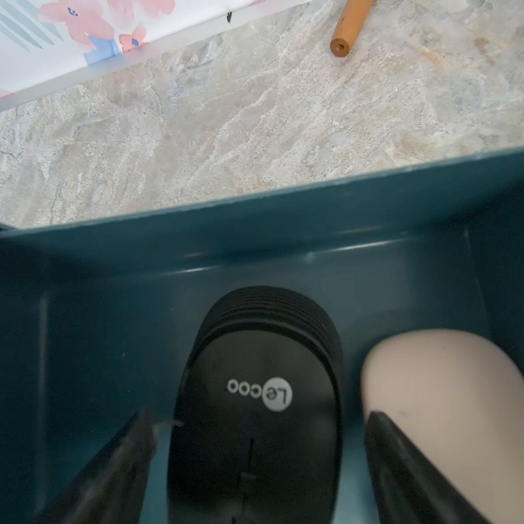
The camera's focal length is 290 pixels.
Question: What's the camera depth reading for the black Lecoo mouse? Round it. Reply in plain English.
Answer: The black Lecoo mouse sits 0.10 meters from the camera.

